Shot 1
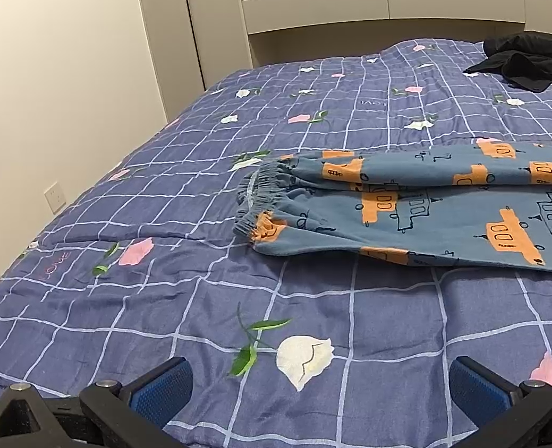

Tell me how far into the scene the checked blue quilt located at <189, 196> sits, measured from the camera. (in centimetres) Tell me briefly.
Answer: 52.2 centimeters or so.
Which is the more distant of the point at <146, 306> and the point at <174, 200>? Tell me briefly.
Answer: The point at <174, 200> lies farther out.
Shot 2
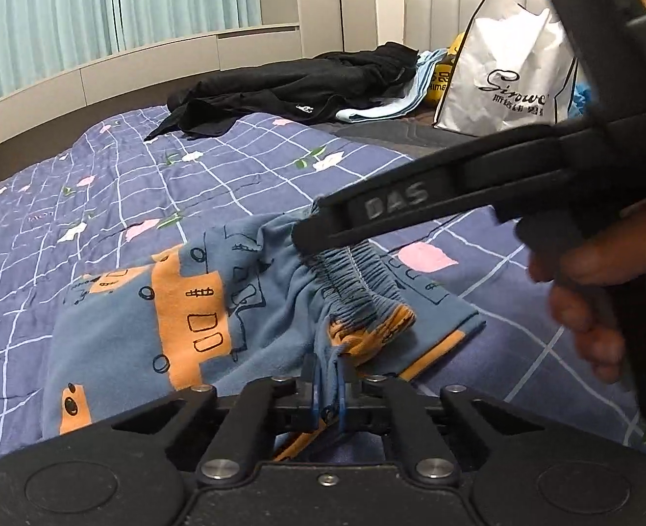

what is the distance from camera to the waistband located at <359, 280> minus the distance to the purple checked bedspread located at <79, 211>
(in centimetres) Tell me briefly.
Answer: Roughly -28.8 centimeters.
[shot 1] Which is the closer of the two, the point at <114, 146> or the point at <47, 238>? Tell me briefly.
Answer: The point at <47, 238>, by the look of it.
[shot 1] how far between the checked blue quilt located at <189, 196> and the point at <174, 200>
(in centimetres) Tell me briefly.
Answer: About 2.1 centimeters.
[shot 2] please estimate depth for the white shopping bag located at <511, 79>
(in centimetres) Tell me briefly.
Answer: It's 57.2 centimeters away.
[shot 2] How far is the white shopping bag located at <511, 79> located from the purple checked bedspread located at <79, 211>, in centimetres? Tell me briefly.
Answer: It's about 78.1 centimeters.
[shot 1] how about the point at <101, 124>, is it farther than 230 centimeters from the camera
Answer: Nope
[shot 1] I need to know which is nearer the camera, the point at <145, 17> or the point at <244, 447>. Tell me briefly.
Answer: The point at <244, 447>, I think.
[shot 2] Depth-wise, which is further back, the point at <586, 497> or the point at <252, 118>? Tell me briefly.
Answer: The more distant is the point at <252, 118>.
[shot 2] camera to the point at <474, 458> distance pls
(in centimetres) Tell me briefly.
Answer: About 6.7 centimeters.
